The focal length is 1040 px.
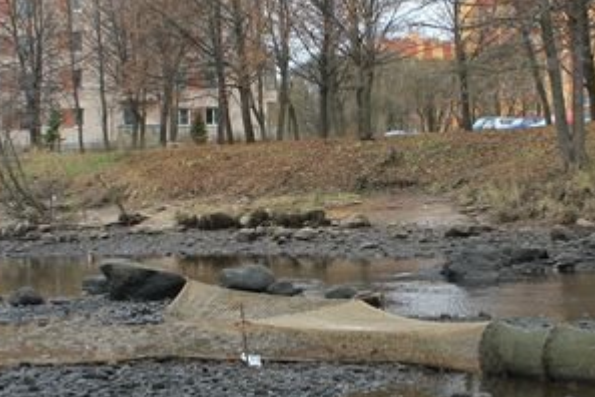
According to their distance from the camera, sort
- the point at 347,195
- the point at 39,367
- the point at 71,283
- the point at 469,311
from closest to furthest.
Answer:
the point at 39,367
the point at 469,311
the point at 71,283
the point at 347,195

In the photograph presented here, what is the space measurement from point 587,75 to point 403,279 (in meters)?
21.1

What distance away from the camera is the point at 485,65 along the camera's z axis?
36851mm

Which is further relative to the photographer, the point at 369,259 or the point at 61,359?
the point at 369,259

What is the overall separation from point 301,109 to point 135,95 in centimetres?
1309

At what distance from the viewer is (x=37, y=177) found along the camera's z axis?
41287 millimetres

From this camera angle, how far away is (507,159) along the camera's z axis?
33.7 metres

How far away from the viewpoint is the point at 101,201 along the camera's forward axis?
39.4m

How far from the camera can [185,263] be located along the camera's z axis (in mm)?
23819

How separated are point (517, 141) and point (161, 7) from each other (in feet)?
63.2

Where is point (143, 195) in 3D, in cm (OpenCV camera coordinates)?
(-574, -10, 3945)

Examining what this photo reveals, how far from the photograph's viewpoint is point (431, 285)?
17254 mm

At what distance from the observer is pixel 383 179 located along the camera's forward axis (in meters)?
35.4

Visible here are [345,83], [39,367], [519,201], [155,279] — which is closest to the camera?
[39,367]

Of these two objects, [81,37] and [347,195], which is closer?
[347,195]

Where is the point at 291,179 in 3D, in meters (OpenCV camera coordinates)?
(-0.20, -0.68, 37.45)

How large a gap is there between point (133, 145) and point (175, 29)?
12.8 meters

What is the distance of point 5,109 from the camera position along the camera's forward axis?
142 ft

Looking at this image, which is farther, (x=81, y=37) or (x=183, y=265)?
(x=81, y=37)

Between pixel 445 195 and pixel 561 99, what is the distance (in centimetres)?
477

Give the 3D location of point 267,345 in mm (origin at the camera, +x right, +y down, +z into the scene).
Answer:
(-316, 1569, 11047)

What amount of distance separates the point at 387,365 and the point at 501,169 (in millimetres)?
22723

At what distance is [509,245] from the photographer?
2164 centimetres
